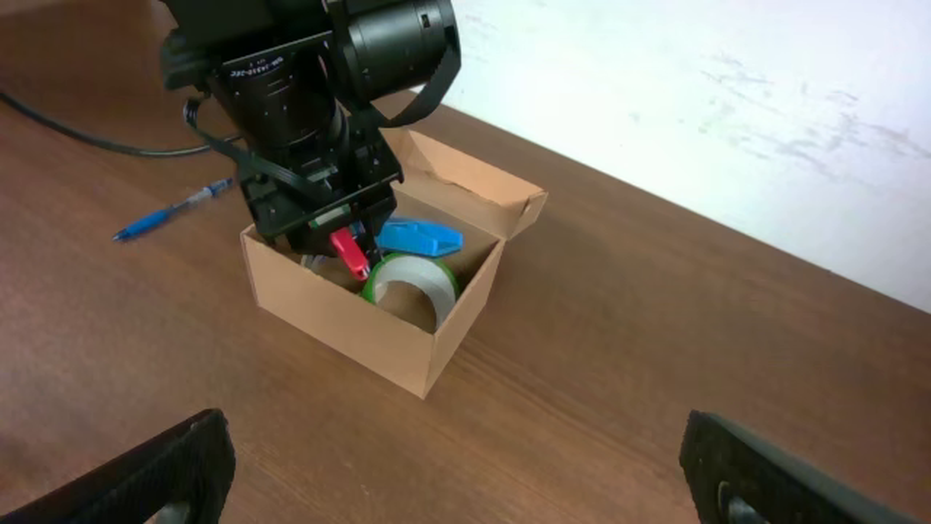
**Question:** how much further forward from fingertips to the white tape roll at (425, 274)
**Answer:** 344 mm

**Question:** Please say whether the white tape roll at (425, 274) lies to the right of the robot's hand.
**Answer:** No

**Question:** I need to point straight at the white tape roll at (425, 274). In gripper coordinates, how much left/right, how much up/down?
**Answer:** Left: 38 mm, then down: 134 mm

